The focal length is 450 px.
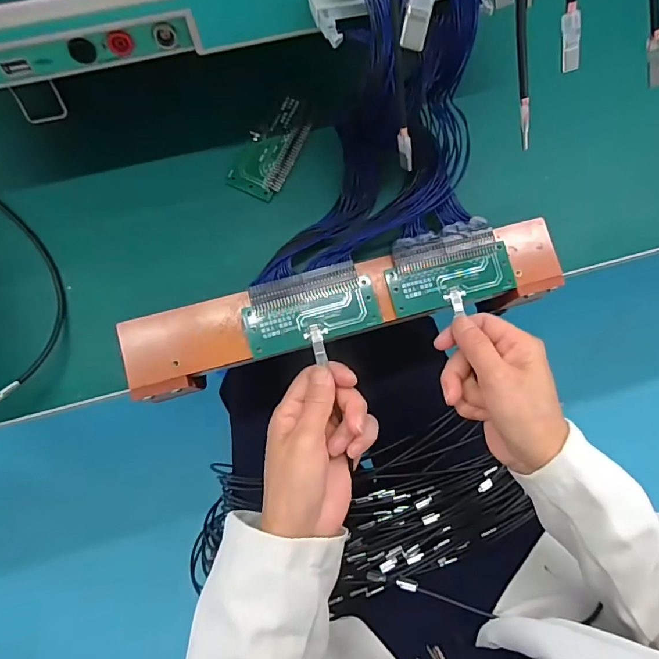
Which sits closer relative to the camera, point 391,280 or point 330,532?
point 330,532

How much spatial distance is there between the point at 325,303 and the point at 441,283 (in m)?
0.090

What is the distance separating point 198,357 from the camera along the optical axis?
33.8 centimetres

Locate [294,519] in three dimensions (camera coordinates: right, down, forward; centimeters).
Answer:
(-2.1, 12.1, 28.8)

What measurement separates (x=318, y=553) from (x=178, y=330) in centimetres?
18.5

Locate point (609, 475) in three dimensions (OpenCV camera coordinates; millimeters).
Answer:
(191, 99, 296)

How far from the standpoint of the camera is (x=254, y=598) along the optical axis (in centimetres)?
29.0

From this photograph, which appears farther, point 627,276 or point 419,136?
point 627,276

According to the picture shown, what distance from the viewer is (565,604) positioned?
1.196ft

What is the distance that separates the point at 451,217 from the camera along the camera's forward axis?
1.140 ft

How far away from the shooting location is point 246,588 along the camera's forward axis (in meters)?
0.293

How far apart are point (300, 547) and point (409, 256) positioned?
0.218m

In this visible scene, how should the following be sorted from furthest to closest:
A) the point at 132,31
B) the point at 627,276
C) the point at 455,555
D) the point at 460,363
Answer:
the point at 627,276, the point at 455,555, the point at 460,363, the point at 132,31

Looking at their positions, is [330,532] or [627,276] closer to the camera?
[330,532]

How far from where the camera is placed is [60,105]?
366 mm

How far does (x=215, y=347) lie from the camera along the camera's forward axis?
0.339 m

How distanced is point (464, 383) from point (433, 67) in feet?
0.696

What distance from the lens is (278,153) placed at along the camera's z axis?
36.6cm

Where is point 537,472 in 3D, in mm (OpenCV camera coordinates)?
(139, 95, 292)

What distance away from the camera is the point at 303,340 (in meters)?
0.339

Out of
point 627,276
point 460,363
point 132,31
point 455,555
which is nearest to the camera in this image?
point 132,31

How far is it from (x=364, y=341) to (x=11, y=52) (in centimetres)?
32.7

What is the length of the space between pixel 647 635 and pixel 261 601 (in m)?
0.258
